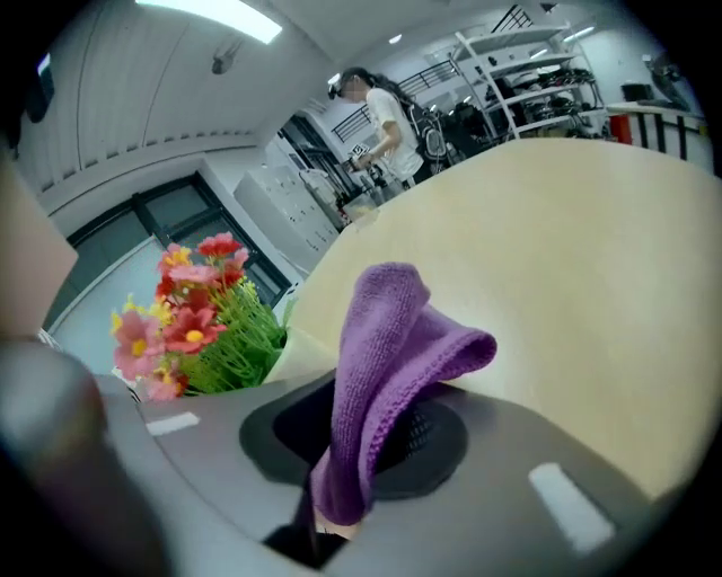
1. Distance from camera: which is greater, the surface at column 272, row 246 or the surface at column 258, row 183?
surface at column 272, row 246
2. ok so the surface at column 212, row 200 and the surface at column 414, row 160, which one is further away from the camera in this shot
surface at column 212, row 200
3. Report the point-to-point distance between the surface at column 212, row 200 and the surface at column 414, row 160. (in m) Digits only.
2.63
